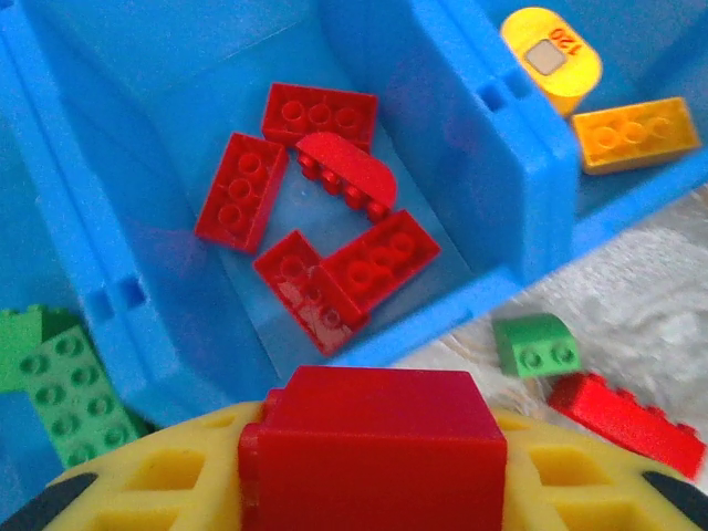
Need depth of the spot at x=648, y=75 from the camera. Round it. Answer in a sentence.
That's 10 inches.
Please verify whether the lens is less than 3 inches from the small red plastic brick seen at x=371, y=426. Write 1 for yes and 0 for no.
1
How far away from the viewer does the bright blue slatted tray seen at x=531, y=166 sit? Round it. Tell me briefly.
About 6 inches.
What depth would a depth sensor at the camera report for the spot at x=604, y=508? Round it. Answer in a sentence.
The camera is 2 inches from the spot at x=604, y=508.
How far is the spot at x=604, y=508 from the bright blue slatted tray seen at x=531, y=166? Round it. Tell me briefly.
Somewhere around 5 inches.
